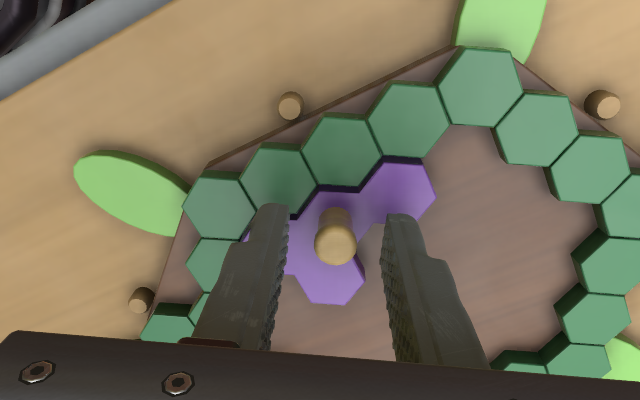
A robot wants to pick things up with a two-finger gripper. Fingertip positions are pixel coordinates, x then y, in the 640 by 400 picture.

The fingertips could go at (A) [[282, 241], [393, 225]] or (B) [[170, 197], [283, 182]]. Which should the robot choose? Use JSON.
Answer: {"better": "A", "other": "misses"}

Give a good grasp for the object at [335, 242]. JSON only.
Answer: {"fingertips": [[287, 225], [384, 225]]}

